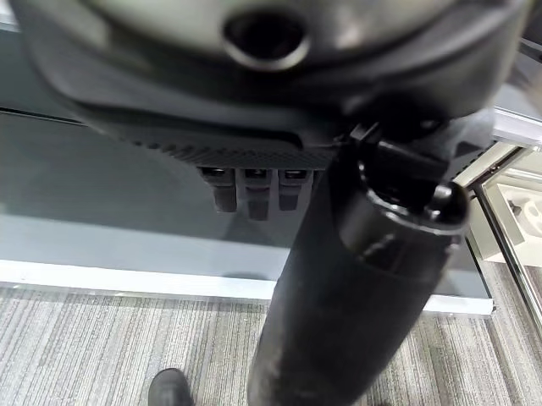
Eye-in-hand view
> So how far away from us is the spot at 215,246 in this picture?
463 millimeters
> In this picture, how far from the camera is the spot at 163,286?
416 millimeters
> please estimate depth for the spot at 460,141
60 millimeters
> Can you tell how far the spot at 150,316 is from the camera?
518 millimeters
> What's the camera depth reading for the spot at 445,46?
44 millimeters
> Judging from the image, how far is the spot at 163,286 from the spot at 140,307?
160 millimeters
